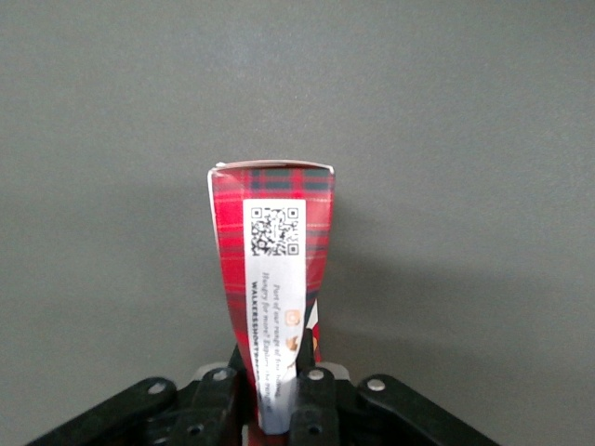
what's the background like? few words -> plain grey surface
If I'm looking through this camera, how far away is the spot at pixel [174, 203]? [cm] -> 22.0
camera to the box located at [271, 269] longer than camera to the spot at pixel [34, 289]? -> nope
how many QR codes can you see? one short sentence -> There is one QR code.
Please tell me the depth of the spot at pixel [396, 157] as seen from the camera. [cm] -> 21.2
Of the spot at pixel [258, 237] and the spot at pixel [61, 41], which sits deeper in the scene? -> spot at pixel [61, 41]
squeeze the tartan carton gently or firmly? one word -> Gently
